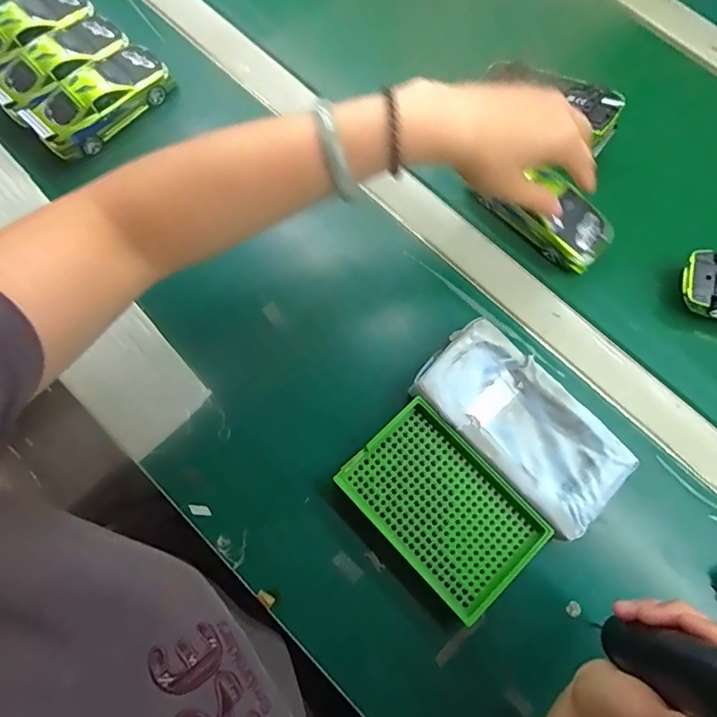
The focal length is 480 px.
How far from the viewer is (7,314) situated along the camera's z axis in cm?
24.2

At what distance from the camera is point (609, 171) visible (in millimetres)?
706

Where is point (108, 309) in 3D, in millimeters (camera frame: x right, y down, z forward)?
(-158, -31, 304)

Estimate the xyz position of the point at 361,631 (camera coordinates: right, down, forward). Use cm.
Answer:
(0.2, 20.1, 35.0)

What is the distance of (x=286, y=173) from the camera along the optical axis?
1.004 feet

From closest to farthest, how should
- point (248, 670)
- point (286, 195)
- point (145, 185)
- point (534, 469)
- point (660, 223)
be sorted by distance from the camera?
point (248, 670) → point (145, 185) → point (286, 195) → point (534, 469) → point (660, 223)

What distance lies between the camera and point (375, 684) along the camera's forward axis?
13.48 inches

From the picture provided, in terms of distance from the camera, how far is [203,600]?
0.849 ft

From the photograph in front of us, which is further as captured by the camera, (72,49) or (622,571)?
(72,49)

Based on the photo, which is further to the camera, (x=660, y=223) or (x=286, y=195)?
(x=660, y=223)

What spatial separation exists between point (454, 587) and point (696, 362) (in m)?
0.291

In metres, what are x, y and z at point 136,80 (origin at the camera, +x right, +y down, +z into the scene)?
(-0.201, -0.252, 0.435)

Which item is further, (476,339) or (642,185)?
(642,185)

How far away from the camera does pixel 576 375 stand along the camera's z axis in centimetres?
39.7

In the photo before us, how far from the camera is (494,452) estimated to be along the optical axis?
0.349 metres

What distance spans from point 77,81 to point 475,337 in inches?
16.18

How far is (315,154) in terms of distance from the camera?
30.1 cm

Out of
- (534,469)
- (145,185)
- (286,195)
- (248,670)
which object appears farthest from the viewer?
(534,469)

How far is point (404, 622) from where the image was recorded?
1.144ft

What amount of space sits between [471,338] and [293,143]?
0.617ft

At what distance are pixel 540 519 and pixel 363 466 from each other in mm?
134

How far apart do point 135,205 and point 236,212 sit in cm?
6.1

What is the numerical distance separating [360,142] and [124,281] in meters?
0.174
